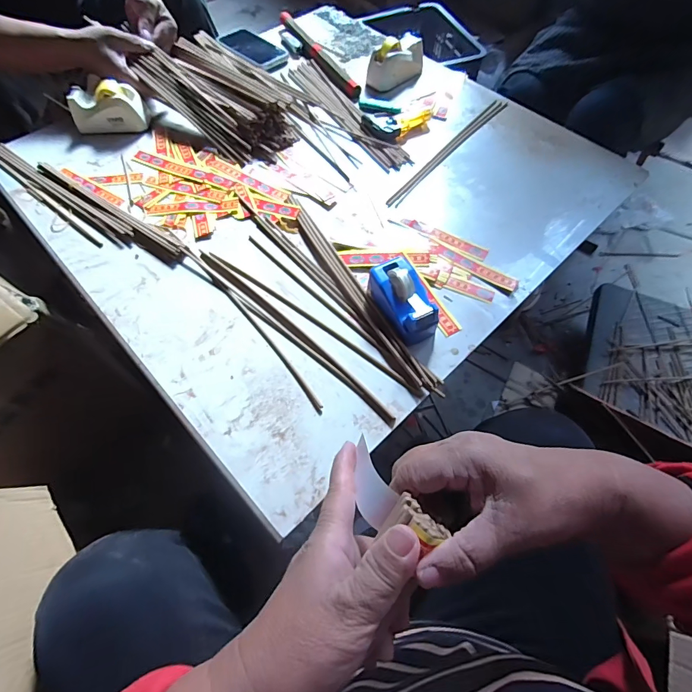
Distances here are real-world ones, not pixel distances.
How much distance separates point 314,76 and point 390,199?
0.367 m

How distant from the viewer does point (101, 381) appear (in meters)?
0.715

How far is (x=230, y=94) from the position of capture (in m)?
0.648

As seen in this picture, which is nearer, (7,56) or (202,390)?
(202,390)

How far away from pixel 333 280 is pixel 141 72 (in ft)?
1.714

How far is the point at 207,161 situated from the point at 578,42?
0.835 meters

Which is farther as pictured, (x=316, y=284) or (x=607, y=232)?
(x=607, y=232)

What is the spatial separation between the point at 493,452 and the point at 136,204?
24.43 inches

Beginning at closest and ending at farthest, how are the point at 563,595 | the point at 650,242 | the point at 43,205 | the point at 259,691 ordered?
the point at 259,691 < the point at 563,595 < the point at 43,205 < the point at 650,242

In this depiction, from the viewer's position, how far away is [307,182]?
625 millimetres

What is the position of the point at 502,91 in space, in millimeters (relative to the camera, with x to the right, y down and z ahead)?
(305, -496, 766)

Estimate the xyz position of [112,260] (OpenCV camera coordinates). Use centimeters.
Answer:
(-33.1, -12.1, 55.6)

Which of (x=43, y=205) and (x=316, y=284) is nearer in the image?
(x=316, y=284)

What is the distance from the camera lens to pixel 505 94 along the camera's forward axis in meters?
0.765

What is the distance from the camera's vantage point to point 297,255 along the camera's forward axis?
55.6cm

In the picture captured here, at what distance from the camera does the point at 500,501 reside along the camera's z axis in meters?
0.204

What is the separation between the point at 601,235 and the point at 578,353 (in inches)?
18.92

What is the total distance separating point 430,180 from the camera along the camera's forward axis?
24.81 inches

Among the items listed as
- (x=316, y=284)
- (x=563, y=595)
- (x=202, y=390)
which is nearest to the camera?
(x=563, y=595)

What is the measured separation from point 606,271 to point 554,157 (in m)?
0.563

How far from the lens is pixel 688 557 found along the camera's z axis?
0.686ft

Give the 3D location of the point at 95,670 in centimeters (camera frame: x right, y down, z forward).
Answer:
(-21.3, 27.6, 33.4)

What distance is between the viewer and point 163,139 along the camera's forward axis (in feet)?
2.202
